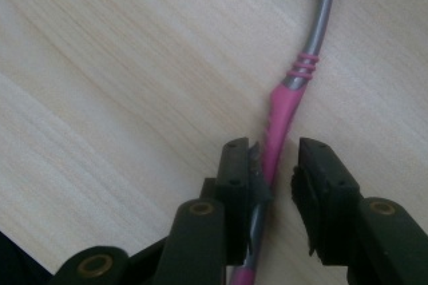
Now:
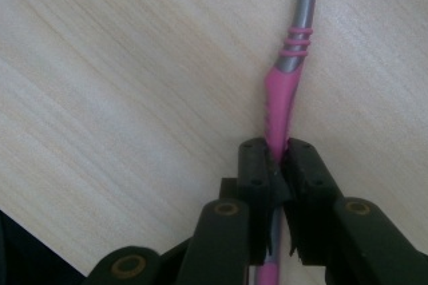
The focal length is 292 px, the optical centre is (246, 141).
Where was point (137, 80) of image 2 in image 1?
[137, 97]
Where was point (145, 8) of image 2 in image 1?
[146, 33]
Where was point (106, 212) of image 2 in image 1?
[102, 227]
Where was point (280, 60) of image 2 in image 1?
moved
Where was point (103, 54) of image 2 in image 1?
[108, 73]
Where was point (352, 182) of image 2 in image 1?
hidden
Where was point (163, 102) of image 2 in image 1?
[161, 116]
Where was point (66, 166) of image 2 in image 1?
[66, 181]
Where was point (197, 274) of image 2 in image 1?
on the gripper
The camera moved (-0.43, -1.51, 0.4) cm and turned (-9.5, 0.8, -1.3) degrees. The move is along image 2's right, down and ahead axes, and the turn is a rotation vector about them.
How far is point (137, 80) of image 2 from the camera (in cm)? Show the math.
In image 1: (137, 97)
Lens distortion: small
Corrected for the turn = (137, 97) rotated by (9.5, -0.8, 1.3) degrees = (129, 43)
Disparity in y = 43 - 80 = -37 px
Pixels from centre = 43 - 141 = -98 px
Depth = (focal length · move down - pixels from centre · move ahead) / disparity = (292 · (-1.51) - (-98) · 0.4) / (-37) = (-440.92 - (-39.2)) / (-37) = -401.72 / (-37) = 10.9 cm
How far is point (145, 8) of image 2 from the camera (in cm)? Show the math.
In image 1: (146, 33)
Lens distortion: small
Corrected for the turn = (146, 33) rotated by (9.5, -0.8, 1.3) degrees = (136, -30)
Disparity in y = -30 - 8 = -38 px
Pixels from centre = -30 - 141 = -171 px
Depth = (focal length · move down - pixels from centre · move ahead) / disparity = (292 · (-1.51) - (-171) · 0.4) / (-38) = (-440.92 - (-68.4)) / (-38) = -372.52 / (-38) = 9.8 cm
